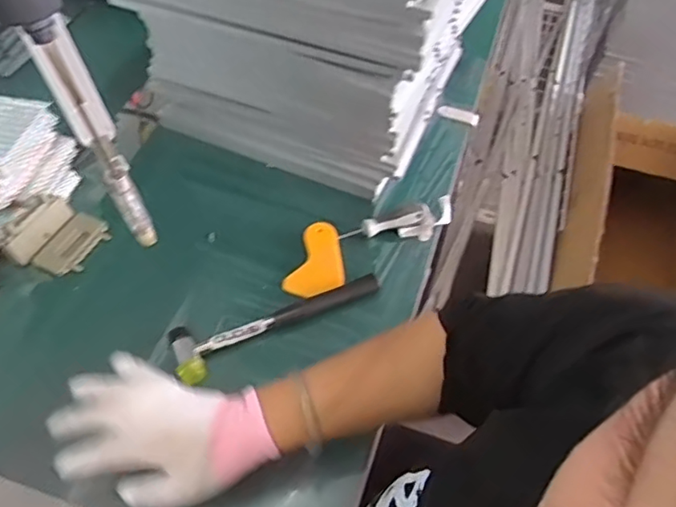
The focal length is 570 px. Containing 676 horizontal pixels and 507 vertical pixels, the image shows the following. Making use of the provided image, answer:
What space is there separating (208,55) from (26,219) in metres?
0.29

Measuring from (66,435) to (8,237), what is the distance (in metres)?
0.29

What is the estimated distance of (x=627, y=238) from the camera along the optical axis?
1183 millimetres

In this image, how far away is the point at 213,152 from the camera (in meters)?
0.84

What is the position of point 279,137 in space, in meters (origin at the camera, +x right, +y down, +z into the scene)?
(-0.077, -0.154, 0.755)

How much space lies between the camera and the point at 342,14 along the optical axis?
1.743 feet

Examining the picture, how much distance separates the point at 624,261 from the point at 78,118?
3.882 ft

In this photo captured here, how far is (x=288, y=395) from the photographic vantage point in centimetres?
49.5

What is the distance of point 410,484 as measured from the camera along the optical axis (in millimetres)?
343

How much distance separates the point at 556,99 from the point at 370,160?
628mm

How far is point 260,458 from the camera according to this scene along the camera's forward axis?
1.606ft

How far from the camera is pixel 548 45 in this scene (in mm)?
1300

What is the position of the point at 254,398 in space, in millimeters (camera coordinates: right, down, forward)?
(-74, 128, 506)

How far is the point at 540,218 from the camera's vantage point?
3.130ft

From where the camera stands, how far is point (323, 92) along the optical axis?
66.1 cm

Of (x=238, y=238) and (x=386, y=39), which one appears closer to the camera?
(x=386, y=39)

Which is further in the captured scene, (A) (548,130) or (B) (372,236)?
(A) (548,130)

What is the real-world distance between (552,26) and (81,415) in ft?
4.24

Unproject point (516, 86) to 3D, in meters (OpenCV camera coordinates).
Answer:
(0.372, -0.348, 1.163)

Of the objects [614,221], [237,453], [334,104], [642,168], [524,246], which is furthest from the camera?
[614,221]

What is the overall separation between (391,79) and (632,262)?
2.949ft

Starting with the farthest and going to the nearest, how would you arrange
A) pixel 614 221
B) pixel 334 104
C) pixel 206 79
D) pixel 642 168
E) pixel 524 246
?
pixel 614 221
pixel 642 168
pixel 524 246
pixel 206 79
pixel 334 104

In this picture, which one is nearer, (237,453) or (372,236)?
(237,453)
